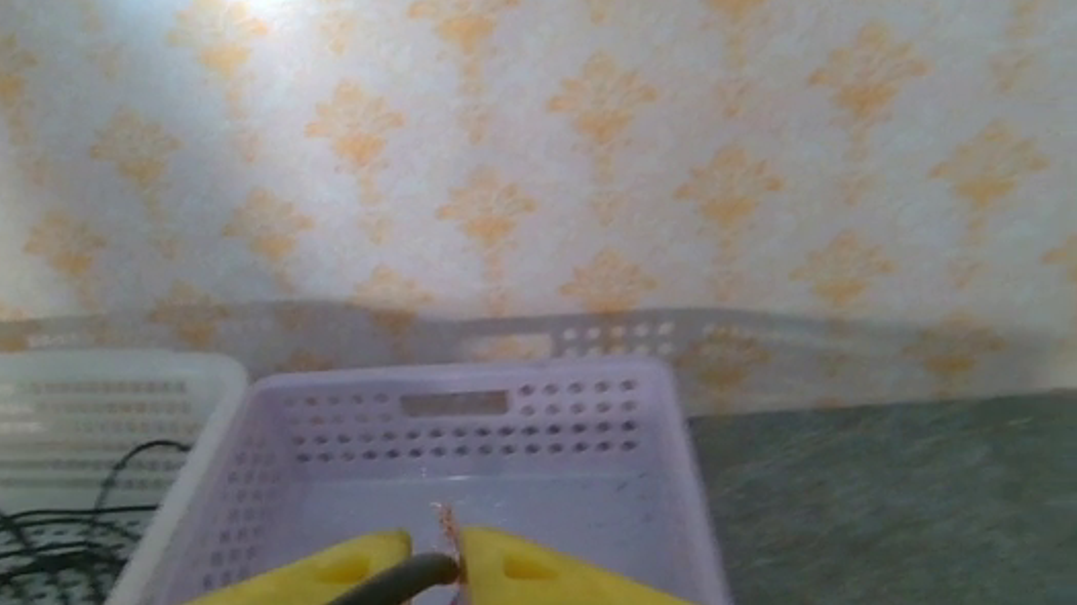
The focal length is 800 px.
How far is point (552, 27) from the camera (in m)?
0.434
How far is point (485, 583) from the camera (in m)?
0.077
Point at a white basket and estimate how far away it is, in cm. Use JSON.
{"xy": [19, 431], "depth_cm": 53.1}
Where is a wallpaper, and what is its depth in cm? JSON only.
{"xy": [288, 72], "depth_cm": 46.2}
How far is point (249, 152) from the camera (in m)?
0.490
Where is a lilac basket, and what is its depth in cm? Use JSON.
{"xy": [565, 456], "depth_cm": 49.8}
